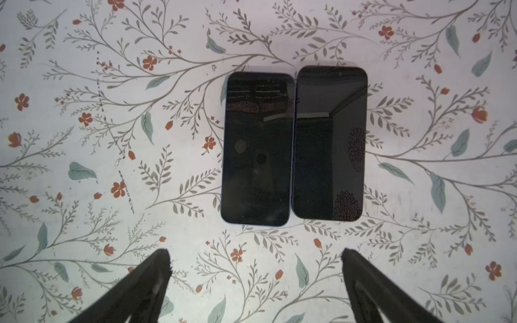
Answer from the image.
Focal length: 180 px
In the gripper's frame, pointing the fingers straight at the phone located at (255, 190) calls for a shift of 2 millimeters left and 23 millimeters down.
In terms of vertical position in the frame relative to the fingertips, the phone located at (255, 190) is further up.
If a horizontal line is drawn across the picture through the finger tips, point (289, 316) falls below it.
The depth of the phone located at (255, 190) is 188 millimeters.
